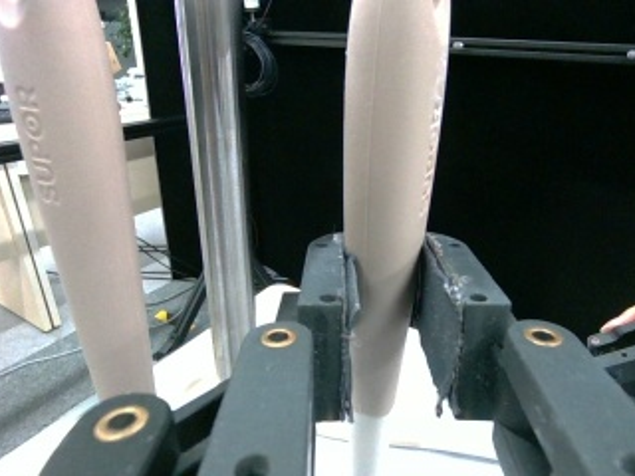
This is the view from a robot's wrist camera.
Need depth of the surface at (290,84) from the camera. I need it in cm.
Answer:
133.9 centimeters.
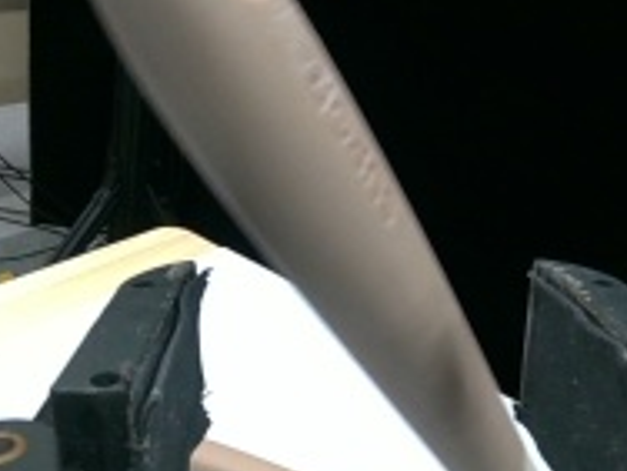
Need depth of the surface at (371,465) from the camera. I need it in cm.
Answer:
44.0 centimeters.
